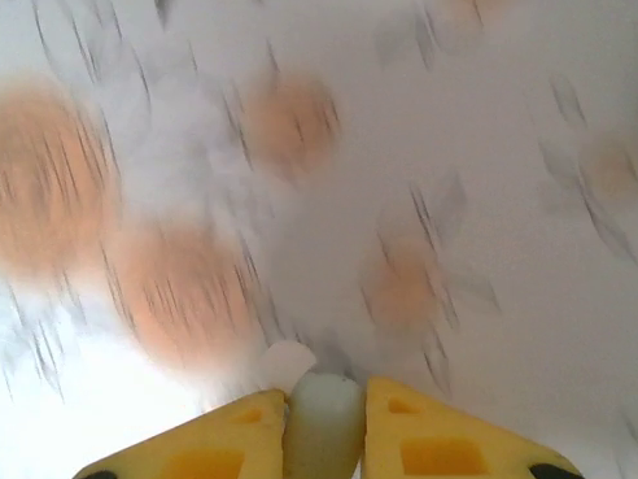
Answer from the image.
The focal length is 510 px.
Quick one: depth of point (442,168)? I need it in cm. about 9.1 cm
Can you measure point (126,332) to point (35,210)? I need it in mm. about 32 mm
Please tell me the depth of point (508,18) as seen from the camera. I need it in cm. about 8.7 cm
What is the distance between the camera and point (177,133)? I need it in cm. about 9.8 cm
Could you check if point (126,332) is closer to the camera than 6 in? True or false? true
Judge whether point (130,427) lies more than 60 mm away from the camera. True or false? true
